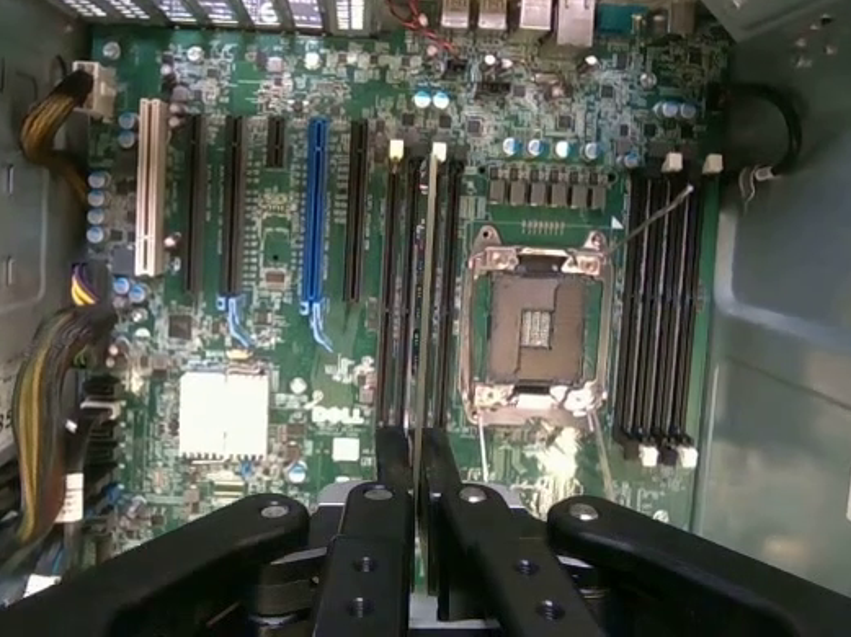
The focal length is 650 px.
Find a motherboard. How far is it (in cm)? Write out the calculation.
Position in the image: (350, 237)
Opposite edges: (110, 286), (711, 261)
Size in the image = √((711 - 110)² + (286 - 261)²) = 602 px
Physical size ≈ 30.6 cm
Depth = focal length · physical size / size in the image = 650 · 30.6 / 602 = 33.0 cm
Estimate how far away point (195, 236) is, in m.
0.320
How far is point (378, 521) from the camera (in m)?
0.099
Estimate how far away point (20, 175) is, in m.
0.273
